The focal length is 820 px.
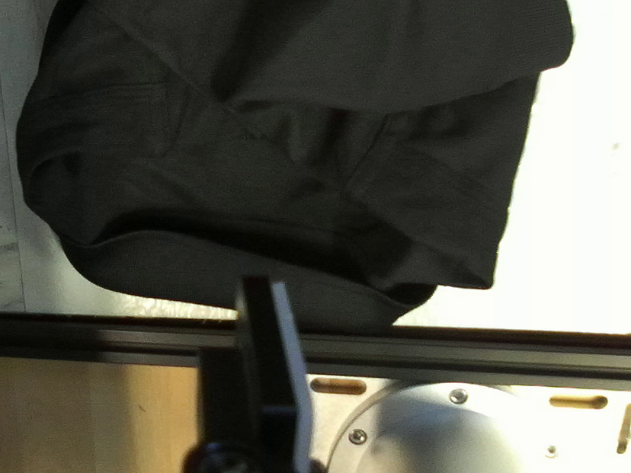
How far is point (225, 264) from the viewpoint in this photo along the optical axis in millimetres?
388

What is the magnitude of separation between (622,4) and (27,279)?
309 millimetres

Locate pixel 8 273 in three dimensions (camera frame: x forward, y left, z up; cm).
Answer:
(42.7, 16.6, -1.9)

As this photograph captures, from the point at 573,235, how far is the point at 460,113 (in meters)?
0.092

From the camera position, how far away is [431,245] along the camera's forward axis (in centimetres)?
37.1

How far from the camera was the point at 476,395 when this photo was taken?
0.431m

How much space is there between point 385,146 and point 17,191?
189 millimetres

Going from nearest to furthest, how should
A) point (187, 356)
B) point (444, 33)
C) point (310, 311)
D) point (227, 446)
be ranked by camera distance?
point (227, 446) < point (444, 33) < point (310, 311) < point (187, 356)

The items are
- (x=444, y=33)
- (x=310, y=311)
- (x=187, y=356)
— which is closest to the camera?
(x=444, y=33)

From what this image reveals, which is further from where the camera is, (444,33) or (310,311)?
(310,311)

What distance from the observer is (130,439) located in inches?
18.23

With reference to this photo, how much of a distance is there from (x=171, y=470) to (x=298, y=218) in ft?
0.582

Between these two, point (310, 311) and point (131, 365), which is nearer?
point (310, 311)

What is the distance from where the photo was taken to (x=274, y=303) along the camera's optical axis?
131 mm

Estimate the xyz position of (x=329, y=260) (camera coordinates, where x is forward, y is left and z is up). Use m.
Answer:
(0.396, -0.006, -0.011)

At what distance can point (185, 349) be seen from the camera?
1.391 feet

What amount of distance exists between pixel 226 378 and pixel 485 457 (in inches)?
10.95

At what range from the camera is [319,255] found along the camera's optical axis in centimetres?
39.8

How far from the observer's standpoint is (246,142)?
38.4cm

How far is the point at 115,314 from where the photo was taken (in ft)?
1.418

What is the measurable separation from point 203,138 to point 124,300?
10.4cm

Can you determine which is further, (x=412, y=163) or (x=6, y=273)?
(x=6, y=273)

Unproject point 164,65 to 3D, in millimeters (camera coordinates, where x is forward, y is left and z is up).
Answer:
(364, 67, 75)
